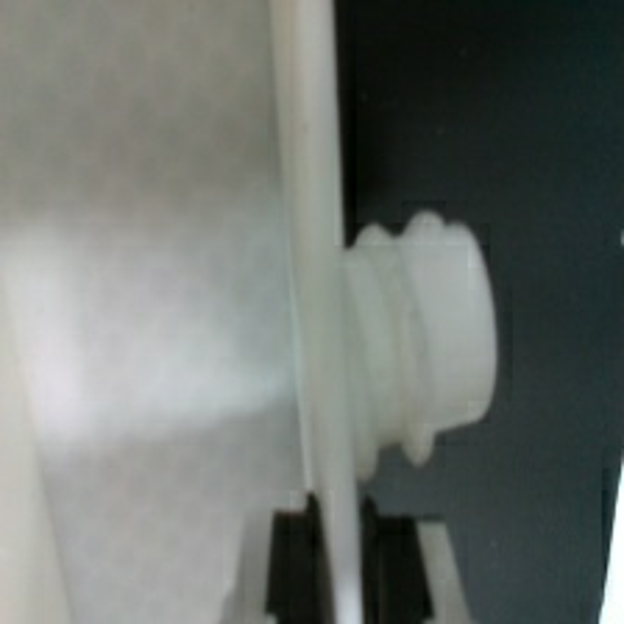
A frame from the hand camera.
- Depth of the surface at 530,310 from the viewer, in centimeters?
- 11.6 cm
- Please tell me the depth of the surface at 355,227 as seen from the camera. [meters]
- 0.103 m
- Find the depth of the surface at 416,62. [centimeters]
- 9.9 cm
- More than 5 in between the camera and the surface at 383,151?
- no
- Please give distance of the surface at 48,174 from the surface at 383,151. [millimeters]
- 76 mm
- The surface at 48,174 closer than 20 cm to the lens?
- yes
